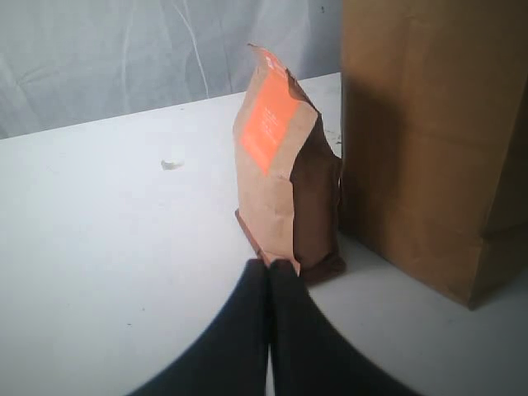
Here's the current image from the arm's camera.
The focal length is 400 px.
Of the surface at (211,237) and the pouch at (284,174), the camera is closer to the pouch at (284,174).
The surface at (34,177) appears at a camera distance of 545 mm.
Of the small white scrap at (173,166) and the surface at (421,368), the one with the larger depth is the small white scrap at (173,166).
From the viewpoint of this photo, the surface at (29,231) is 435 mm away.
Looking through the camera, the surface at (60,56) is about 679 mm away.
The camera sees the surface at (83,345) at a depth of 300 mm.
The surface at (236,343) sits 74 mm from the camera.
